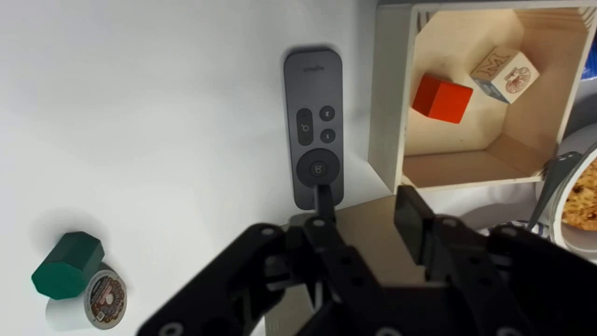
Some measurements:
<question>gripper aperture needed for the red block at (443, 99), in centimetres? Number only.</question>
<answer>4</answer>
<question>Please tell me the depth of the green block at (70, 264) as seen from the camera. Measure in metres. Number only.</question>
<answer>0.26</answer>
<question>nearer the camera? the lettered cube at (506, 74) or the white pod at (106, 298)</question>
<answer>lettered cube</answer>
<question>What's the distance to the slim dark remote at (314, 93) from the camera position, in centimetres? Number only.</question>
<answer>27</answer>
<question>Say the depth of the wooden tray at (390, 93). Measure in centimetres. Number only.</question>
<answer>25</answer>
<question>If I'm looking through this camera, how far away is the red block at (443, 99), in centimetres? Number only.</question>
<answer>26</answer>
